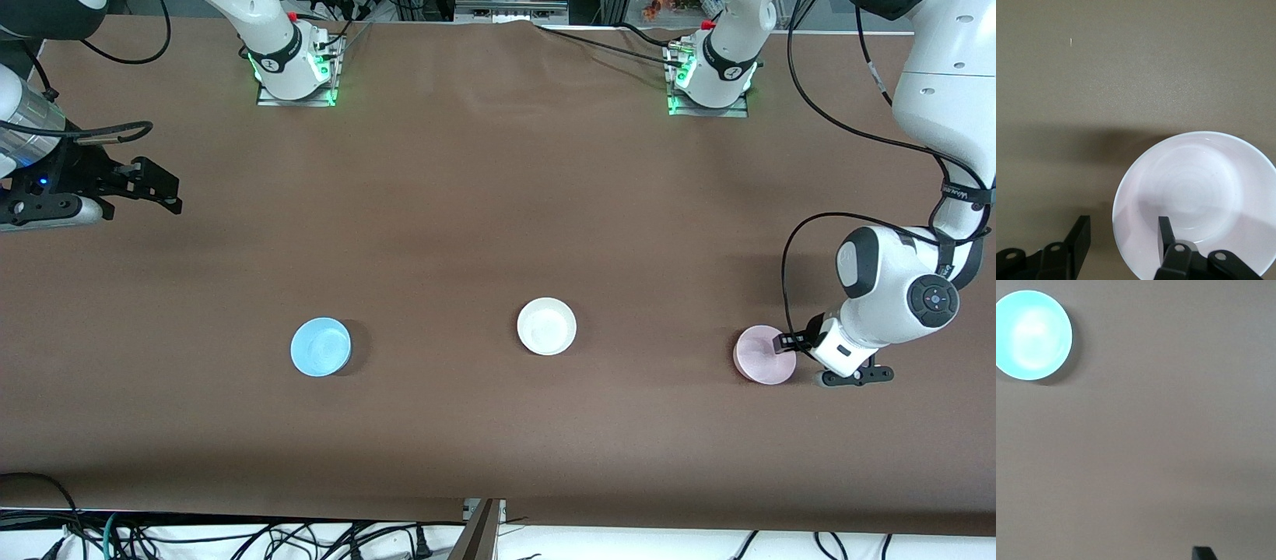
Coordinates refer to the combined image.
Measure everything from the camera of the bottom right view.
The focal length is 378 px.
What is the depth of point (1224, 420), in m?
0.562
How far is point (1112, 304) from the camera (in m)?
0.545
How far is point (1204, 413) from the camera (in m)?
0.561
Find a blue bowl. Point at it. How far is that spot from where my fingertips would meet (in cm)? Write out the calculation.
Where the fingertips would meet: at (1084, 554), depth ≈ 16.4 cm
Blue bowl: at (1028, 336), depth ≈ 54.6 cm
Ahead = object depth - fingertip depth = 54.6 - 16.4 = 38.2 cm
Right of the fingertips ≈ -10.6 cm
Down from the fingertips ≈ -17.7 cm
Total distance = √(ahead² + right² + down²) = √(38.2² + (-10.6)² + (-17.7)²) = 43.4 cm
